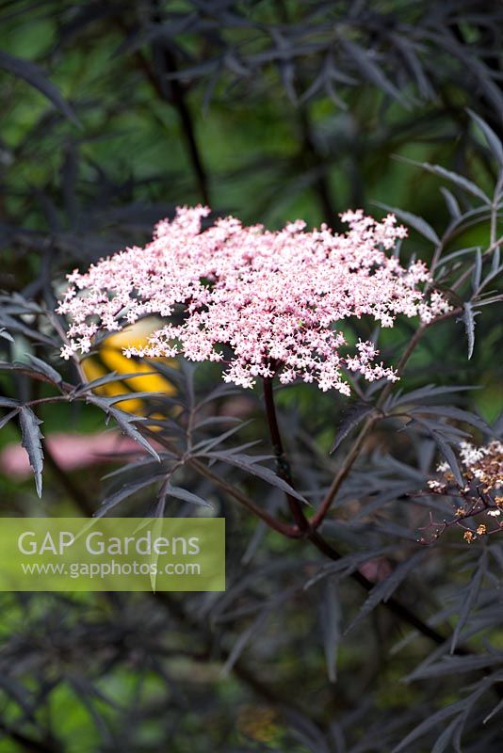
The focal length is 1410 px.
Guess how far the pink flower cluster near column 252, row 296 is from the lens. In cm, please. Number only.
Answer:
57.6
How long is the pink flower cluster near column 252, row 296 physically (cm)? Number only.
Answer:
16.0
